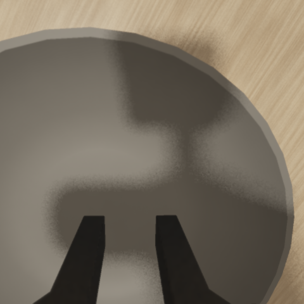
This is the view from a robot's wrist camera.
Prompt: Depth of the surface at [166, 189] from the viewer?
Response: 13.5 cm.

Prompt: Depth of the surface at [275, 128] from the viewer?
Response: 13.7 cm.

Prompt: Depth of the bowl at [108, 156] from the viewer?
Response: 12.7 cm.

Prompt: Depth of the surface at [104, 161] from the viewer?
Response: 12.7 cm.

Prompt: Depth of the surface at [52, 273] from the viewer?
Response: 14.0 cm.

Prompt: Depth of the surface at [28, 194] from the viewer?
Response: 12.7 cm.

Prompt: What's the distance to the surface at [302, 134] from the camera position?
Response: 14.0 cm.

